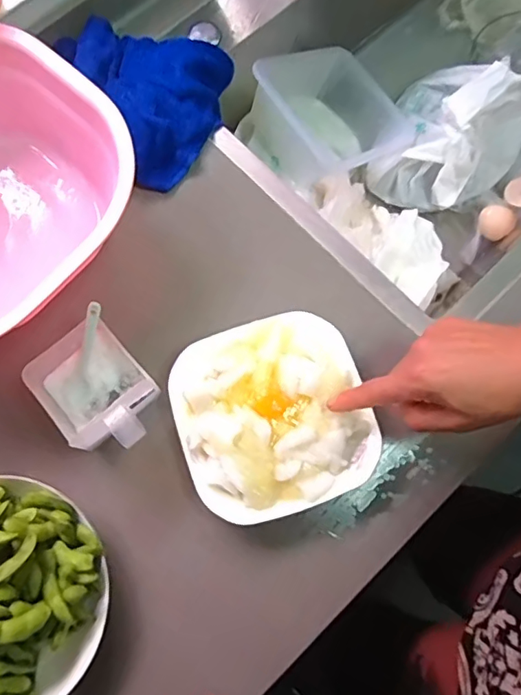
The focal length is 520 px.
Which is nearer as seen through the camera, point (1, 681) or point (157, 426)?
point (1, 681)

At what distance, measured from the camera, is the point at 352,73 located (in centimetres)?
69.4

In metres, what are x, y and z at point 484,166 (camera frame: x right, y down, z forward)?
(0.300, -0.247, 0.726)

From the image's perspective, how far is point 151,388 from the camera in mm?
422

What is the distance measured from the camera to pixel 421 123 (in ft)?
2.255

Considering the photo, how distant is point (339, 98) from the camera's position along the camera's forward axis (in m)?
0.716

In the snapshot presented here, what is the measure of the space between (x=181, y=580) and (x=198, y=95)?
0.454m

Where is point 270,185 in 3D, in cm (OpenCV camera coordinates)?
(0.9, -16.4, 52.3)

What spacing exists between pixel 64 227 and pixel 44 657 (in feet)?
1.214

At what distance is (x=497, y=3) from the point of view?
0.805 metres

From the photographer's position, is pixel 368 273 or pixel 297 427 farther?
pixel 368 273

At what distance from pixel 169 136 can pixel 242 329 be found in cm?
21.1

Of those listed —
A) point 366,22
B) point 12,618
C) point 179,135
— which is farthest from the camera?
point 366,22

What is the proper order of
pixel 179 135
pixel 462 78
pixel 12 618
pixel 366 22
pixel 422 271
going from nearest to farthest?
1. pixel 12 618
2. pixel 179 135
3. pixel 422 271
4. pixel 462 78
5. pixel 366 22

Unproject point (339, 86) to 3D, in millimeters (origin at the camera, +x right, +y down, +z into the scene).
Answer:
(105, -354, 705)

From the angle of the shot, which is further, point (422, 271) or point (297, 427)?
point (422, 271)

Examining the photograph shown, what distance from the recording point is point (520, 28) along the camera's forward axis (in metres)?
0.790

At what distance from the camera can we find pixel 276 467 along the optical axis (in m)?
0.431

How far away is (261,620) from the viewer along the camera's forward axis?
1.465 feet

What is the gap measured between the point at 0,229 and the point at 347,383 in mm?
363

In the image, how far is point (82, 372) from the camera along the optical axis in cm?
44.5

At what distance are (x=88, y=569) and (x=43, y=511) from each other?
6.1 centimetres

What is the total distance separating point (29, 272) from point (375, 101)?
1.644 feet
